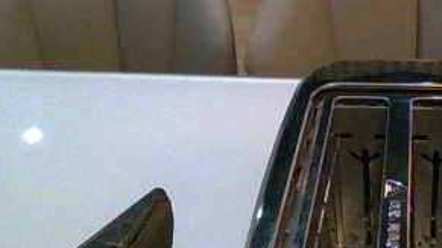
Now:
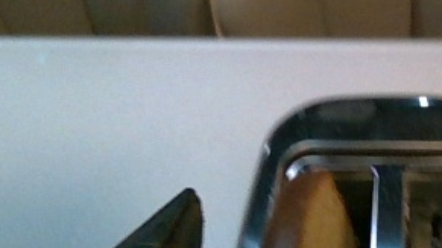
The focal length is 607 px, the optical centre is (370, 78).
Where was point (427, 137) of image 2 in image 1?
[428, 81]
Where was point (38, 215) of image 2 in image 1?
[77, 200]
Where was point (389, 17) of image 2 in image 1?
hidden
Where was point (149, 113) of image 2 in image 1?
[181, 128]
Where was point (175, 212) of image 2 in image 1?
on the gripper
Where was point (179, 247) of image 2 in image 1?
on the gripper
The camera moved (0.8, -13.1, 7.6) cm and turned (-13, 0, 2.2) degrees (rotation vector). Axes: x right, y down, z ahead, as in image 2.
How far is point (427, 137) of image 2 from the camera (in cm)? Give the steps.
In image 1: (428, 81)
Lens distortion: small
With the camera's turn undone = (428, 81) rotated by (13, 0, -2.2) degrees = (427, -61)
Parallax in y = -61 - 137 = -198 px
Pixels from centre = -61 - 78 = -139 px
Depth = (focal length × move down - pixels from centre × move ahead) / parallax = (607 × (-13.1) - (-139) × 7.6) / (-198) = (-7951.7 - (-1056.4)) / (-198) = -6895.3 / (-198) = 34.8 cm
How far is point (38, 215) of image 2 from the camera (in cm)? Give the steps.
In image 1: (77, 200)
Lens distortion: small
With the camera's turn undone = (77, 200) rotated by (13, 0, -2.2) degrees = (85, 72)
Parallax in y = 72 - 215 = -143 px
Pixels from centre = 72 - 78 = -6 px
Depth = (focal length × move down - pixels from centre × move ahead) / parallax = (607 × (-13.1) - (-6) × 7.6) / (-143) = (-7951.7 - (-45.6)) / (-143) = -7906.1 / (-143) = 55.3 cm
